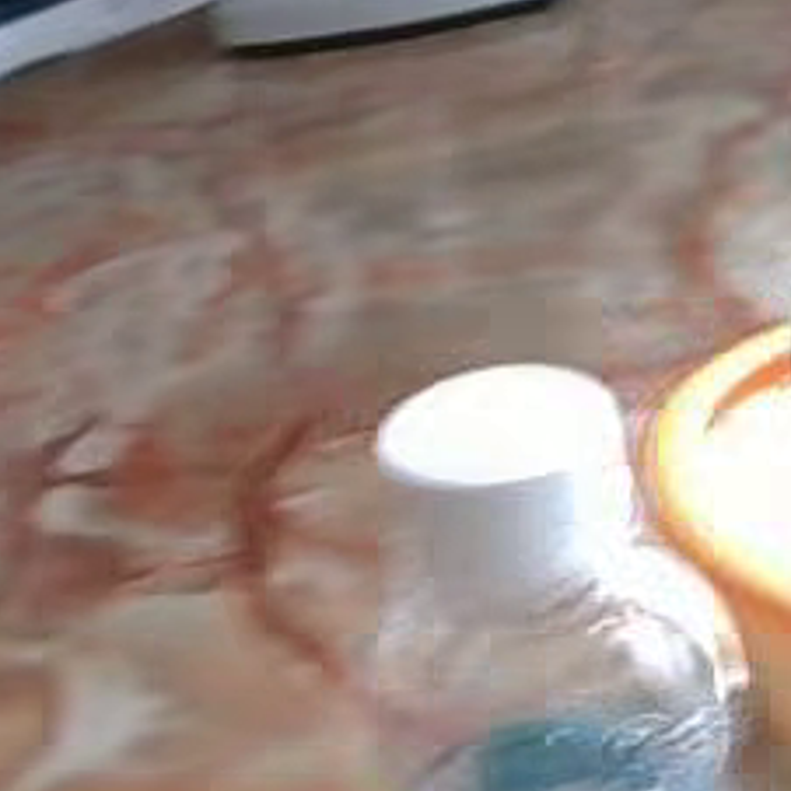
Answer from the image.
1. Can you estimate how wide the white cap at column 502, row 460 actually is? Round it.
3 cm
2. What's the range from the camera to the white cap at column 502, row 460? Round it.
18 cm
